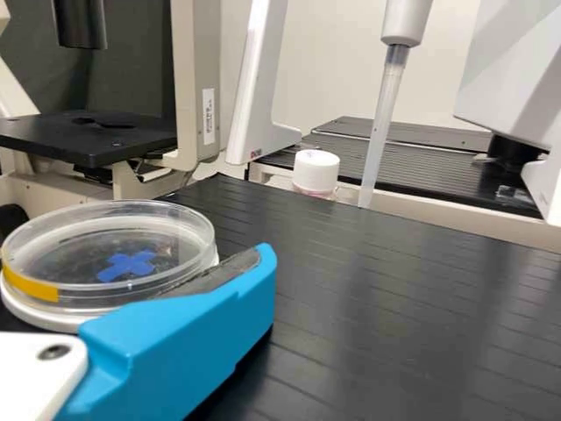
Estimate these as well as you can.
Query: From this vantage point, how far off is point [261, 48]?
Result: 383 millimetres.
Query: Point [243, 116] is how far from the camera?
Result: 395 millimetres.
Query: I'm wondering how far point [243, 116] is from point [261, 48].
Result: 66 millimetres.
